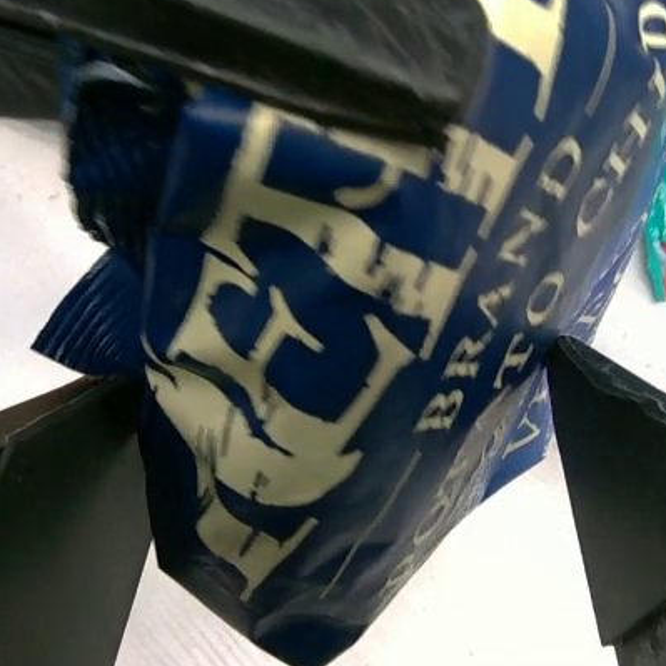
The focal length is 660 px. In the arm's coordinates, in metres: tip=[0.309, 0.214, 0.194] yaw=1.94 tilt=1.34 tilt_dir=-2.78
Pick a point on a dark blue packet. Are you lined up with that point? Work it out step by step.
Dark blue packet: pixel (336, 302)
Where the gripper would land, going straight down: (370, 351)
Gap right in the picture ~ -0.002 m
Gap up in the picture ~ -0.022 m (measured in the arm's xy plane; from this camera angle, the point appears above the landing spot)
Picture right, in the arm's axes = (cos(yaw), sin(yaw)) = (cos(1.94), sin(1.94)) = (-0.361, 0.933)
Picture up, in the arm's axes = (-sin(yaw), cos(yaw)) = (-0.933, -0.361)
Move = gap right * picture right + gap up * picture up = -0.002 * (-0.361, 0.933) + (-0.022) * (-0.933, -0.361) = (0.021, 0.006) m
Goal = tip + move = (0.309, 0.214) + (0.021, 0.006) = (0.330, 0.220) m
Length of the move = sqrt(0.021**2 + 0.006**2) = 0.022 m
Lined up (within 0.02 m)? 0.022 >= 0.02, so no
